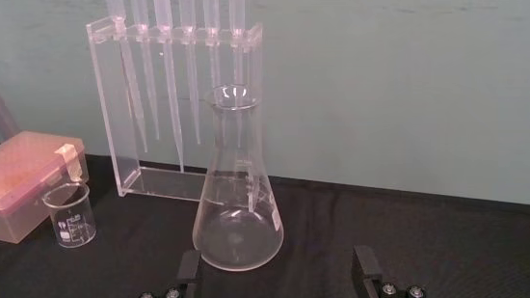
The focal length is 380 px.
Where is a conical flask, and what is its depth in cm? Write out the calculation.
Pixel: (237, 227)
Edge pixels: (238, 85), (238, 270)
Apparent size = 270 − 85 = 185 px
True size ≈ 16.1 cm
Distance from the camera = focal length × true size / apparent size = 380 × 16.1 / 185 = 33.1 cm
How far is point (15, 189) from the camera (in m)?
0.351
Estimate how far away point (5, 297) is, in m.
0.309
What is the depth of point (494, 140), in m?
0.620
